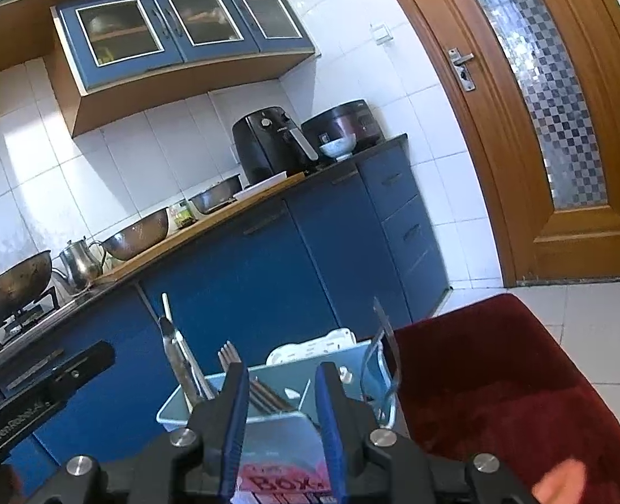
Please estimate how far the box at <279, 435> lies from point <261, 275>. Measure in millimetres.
701 mm
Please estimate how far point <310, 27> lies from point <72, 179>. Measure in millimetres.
1284 mm
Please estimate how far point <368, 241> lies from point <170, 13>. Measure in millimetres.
1130 mm
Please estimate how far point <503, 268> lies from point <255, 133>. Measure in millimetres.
1220 mm
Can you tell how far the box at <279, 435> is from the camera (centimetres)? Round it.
21 cm
